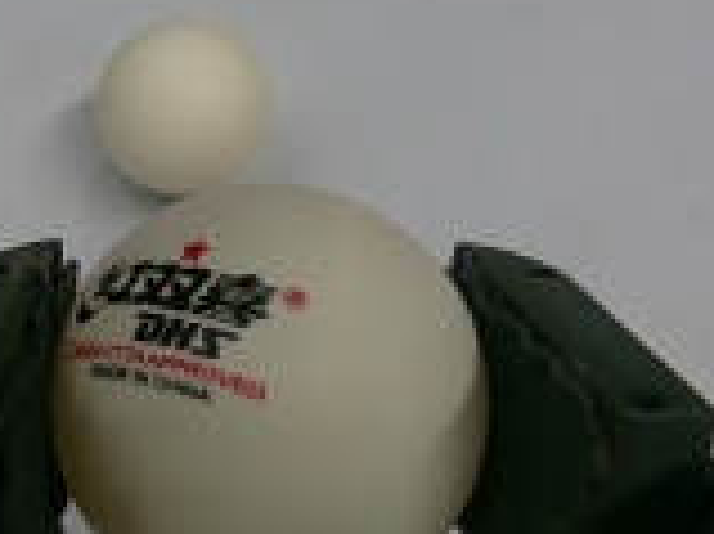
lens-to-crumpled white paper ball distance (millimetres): Can't see any crumpled white paper ball.
distance from the plain ball at (x=181, y=105) to point (x=671, y=56) (millimetres): 140
sensor-to-point (x=235, y=47) distance (millimetres): 219
